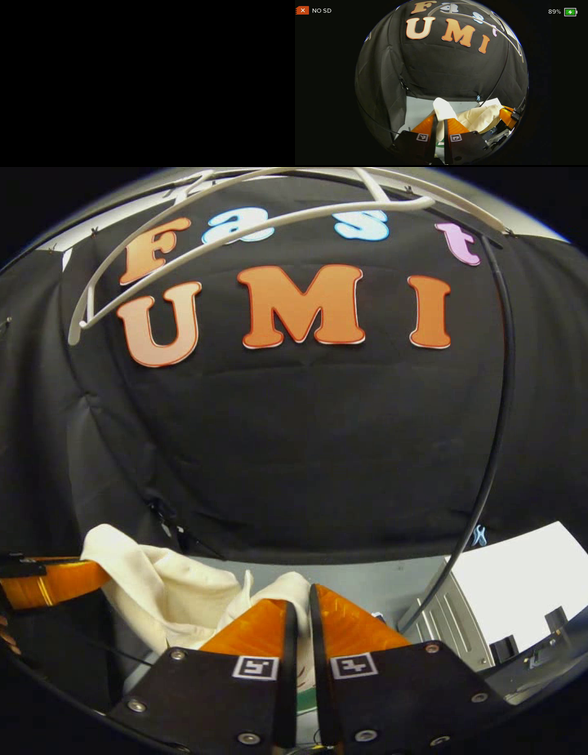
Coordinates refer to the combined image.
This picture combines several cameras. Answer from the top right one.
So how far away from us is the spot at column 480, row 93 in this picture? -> 48.1 in
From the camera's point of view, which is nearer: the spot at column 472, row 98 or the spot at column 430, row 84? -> the spot at column 430, row 84
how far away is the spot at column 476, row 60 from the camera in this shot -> 29.5 in
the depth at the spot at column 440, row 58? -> 28.6 in
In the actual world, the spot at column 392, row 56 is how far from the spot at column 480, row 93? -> 60.3 in
